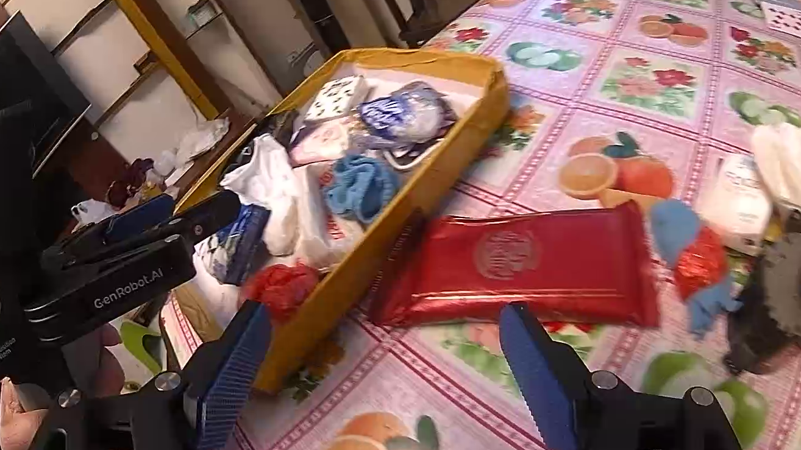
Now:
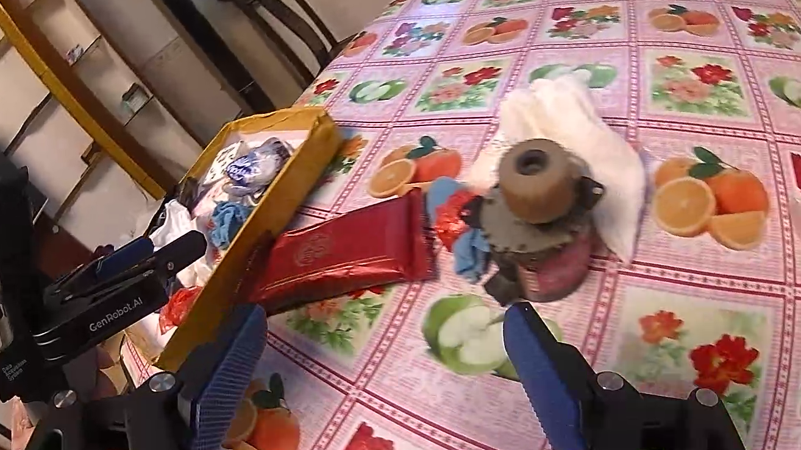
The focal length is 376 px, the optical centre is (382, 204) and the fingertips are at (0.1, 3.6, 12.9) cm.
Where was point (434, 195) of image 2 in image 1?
[678, 225]
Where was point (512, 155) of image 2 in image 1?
out of view
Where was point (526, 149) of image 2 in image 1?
out of view
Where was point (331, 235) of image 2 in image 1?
[534, 242]
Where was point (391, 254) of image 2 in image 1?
[622, 288]
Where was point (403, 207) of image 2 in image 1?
[626, 225]
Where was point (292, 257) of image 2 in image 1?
[470, 260]
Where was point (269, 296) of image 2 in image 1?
[430, 308]
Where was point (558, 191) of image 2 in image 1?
out of view
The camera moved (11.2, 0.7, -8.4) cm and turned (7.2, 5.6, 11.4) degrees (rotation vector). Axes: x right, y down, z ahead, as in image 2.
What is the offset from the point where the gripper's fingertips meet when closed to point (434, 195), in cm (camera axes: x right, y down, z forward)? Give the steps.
In image 1: (678, 225)
Lens distortion: too large to triangulate
Depth by eye ≈ 26.2 cm
Right of the camera = (x − centre x) × depth / focal length = (434 − 382) × 26.2 / 376 = 3.6 cm
Down from the camera = (y − centre y) × depth / focal length = (195 − 204) × 26.2 / 376 = -0.6 cm
From the fingertips = (right, down, depth) − fingertips = (3.6, -0.6, 26.2) − (0.1, 3.6, 12.9) = (3.5, -4.2, 13.3) cm
If I closed now, would that point be between the fingertips? no
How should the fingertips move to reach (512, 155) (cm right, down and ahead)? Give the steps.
In image 1: out of view, so can't triangulate
Depth by eye ≈ 15.9 cm
Right of the camera ≈ 5.8 cm
Down from the camera ≈ -2.2 cm
From the fingertips = (right, down, depth) − fingertips = (5.8, -2.2, 15.9) − (0.1, 3.6, 12.9) = (5.7, -5.8, 3.0) cm
If I closed now, would that point be between the fingertips? no
